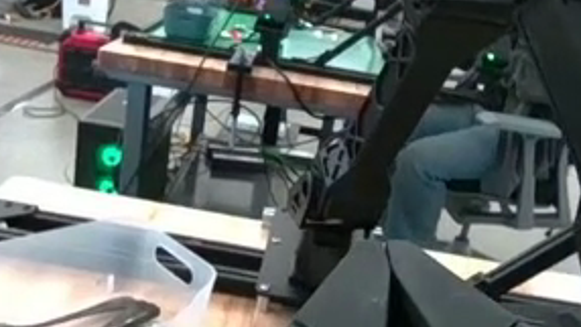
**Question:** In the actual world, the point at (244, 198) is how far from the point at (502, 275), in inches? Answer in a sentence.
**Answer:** The vector from the point at (244, 198) to the point at (502, 275) has a length of 77.8in.

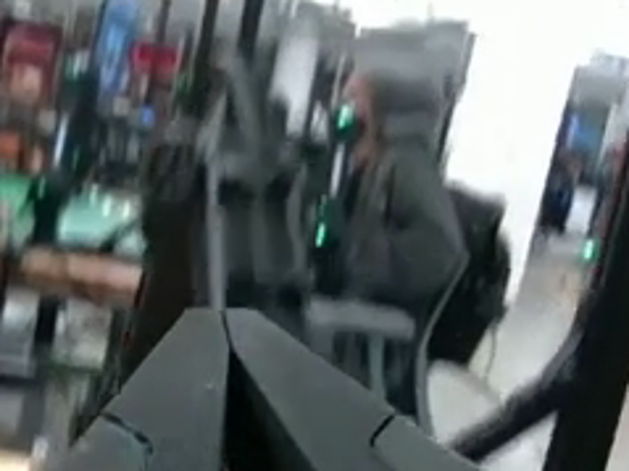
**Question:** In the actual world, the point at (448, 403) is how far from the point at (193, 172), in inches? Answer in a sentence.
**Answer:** The vector from the point at (448, 403) to the point at (193, 172) has a length of 129.2in.

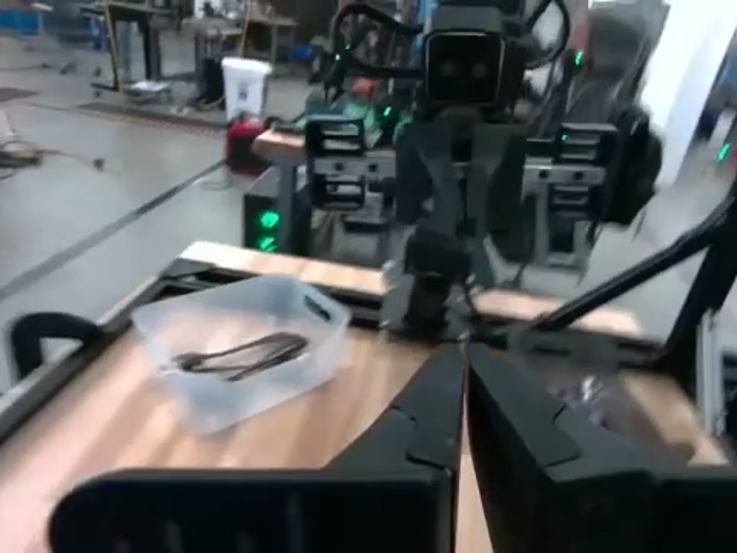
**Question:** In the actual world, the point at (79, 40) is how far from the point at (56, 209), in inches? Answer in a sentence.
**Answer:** The vector from the point at (79, 40) to the point at (56, 209) has a length of 138.0in.

